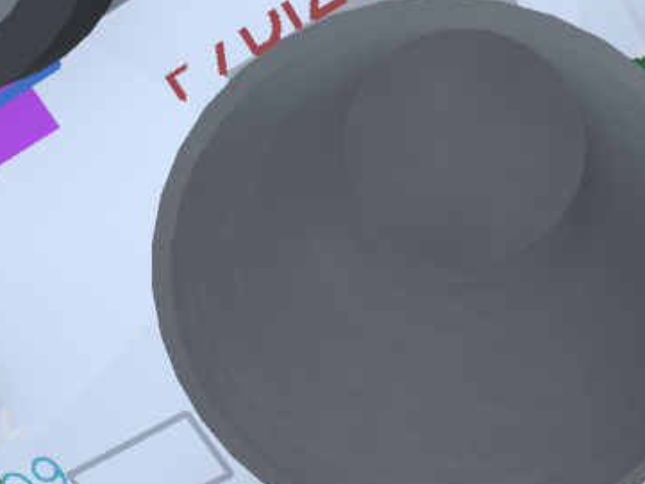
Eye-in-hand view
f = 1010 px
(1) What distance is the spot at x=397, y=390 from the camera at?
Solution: Somewhere near 20.0 cm.
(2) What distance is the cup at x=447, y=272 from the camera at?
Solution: Somewhere near 24.2 cm.
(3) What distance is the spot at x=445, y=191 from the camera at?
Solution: Somewhere near 24.1 cm.
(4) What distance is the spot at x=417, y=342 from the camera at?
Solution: Somewhere near 21.6 cm.
